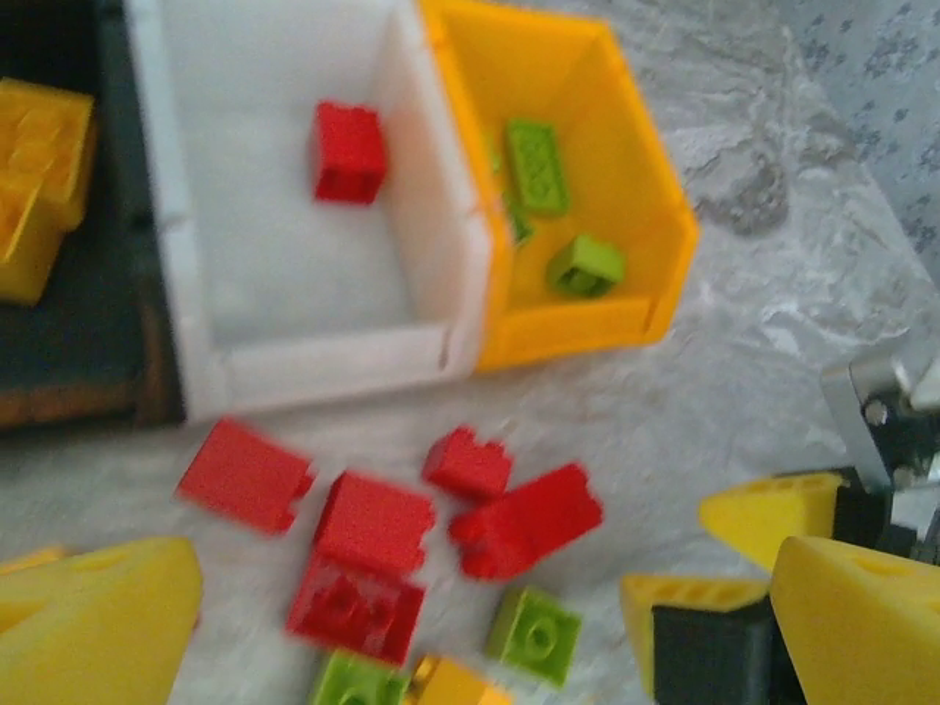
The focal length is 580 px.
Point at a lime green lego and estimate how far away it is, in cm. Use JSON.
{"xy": [533, 635], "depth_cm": 25.2}
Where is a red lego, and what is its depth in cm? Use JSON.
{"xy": [243, 478], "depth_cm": 21.5}
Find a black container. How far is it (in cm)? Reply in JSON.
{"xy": [90, 353], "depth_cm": 23.6}
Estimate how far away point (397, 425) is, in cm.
27.8
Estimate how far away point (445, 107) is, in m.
0.255
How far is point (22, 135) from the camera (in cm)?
22.4
